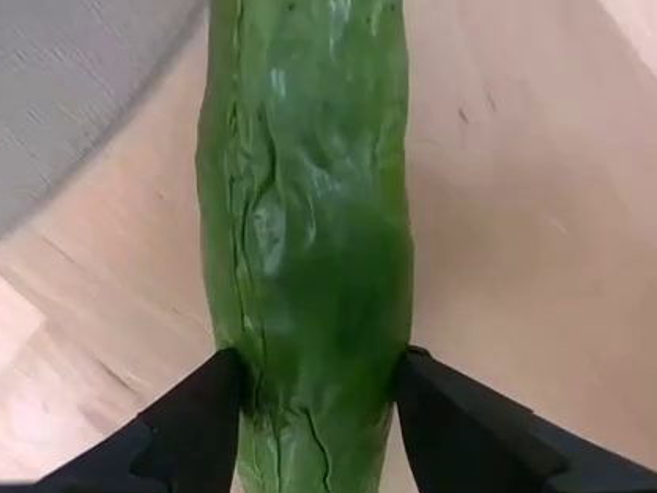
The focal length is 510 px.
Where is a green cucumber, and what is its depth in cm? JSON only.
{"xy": [311, 235], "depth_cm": 8.6}
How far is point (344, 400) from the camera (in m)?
0.097
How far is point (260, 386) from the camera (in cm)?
9.8
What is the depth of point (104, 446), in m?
0.062
